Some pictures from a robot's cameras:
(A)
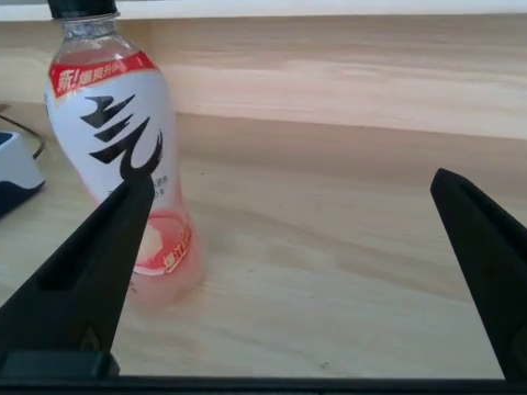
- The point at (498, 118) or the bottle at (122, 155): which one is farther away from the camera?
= point at (498, 118)
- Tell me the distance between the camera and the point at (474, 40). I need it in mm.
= 395
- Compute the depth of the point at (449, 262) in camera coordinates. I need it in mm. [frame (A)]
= 293
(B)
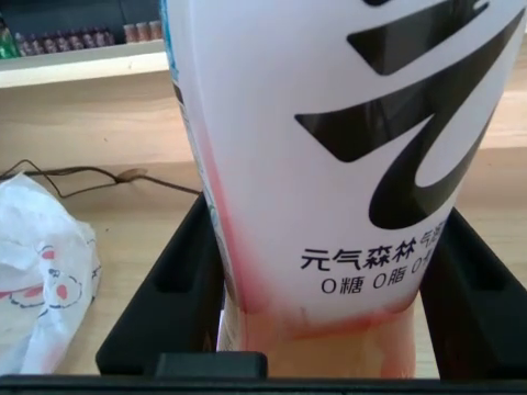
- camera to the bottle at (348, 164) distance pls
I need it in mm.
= 58
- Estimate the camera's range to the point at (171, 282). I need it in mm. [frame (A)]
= 252
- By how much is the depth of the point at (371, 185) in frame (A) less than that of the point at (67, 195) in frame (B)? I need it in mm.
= 162
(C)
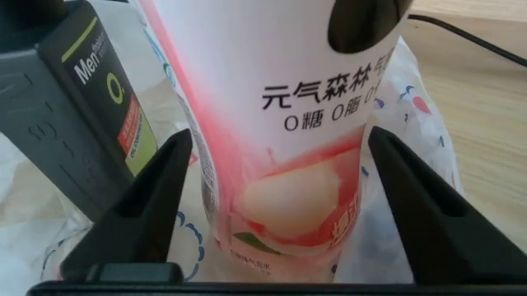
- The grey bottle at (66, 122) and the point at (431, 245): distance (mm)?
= 135
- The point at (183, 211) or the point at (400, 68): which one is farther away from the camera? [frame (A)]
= point at (400, 68)
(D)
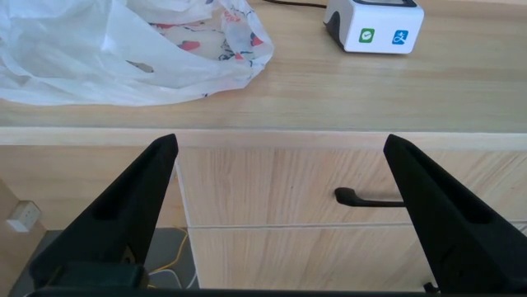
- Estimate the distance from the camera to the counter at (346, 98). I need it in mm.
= 261
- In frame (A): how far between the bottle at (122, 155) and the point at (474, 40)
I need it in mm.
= 402
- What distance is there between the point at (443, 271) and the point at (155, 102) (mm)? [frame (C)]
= 211
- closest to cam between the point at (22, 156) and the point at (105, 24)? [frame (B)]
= point at (22, 156)
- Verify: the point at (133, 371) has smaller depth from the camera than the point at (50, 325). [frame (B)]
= yes
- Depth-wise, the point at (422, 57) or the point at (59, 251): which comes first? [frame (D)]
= point at (59, 251)
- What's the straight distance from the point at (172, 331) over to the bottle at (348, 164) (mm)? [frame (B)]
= 47
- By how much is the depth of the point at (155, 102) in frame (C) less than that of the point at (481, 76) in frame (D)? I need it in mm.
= 102
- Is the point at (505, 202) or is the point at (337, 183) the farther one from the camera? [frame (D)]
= point at (505, 202)
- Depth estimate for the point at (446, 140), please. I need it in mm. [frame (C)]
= 125
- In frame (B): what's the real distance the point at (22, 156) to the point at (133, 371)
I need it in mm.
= 712
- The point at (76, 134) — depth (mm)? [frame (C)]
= 109
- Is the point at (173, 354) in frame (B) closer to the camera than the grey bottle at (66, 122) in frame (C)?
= yes
